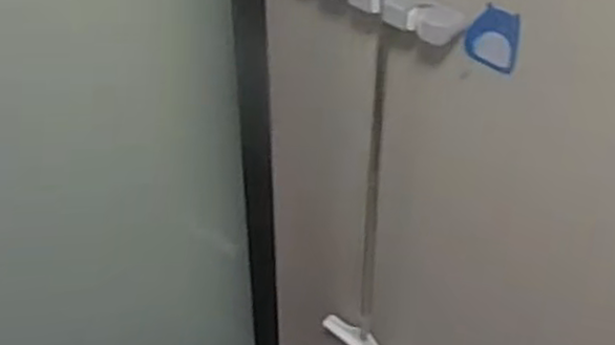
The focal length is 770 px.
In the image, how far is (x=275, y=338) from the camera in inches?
69.96

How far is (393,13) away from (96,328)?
825mm

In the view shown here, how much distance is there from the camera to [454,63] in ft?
3.638

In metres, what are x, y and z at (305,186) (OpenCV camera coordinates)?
(-0.003, 0.026, 1.503)

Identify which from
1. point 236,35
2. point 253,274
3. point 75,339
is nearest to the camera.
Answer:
point 236,35

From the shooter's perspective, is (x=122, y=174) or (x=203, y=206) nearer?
(x=122, y=174)

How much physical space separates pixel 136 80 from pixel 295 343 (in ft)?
2.601

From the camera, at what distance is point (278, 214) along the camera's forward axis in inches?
61.08

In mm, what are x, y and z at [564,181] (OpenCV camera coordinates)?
(506, 19, 1497)

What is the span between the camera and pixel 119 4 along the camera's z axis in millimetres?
1203

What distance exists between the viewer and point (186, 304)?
159.9 centimetres

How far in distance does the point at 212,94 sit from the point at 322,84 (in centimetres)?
19.4

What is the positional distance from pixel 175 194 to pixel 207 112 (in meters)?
0.184

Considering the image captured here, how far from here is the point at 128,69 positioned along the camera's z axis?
50.08 inches

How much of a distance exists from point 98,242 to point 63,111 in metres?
0.287

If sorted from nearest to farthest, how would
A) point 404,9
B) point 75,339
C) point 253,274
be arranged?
point 404,9 < point 75,339 < point 253,274

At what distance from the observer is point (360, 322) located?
158.4 centimetres

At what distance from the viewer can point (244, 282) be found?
165.6 cm

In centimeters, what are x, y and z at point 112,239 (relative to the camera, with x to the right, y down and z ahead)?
(-34.8, 12.0, 141.3)

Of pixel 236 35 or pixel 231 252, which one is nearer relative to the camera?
pixel 236 35

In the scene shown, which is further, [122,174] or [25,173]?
[122,174]

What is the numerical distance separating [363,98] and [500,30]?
1.315 feet

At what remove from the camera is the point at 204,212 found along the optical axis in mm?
1510
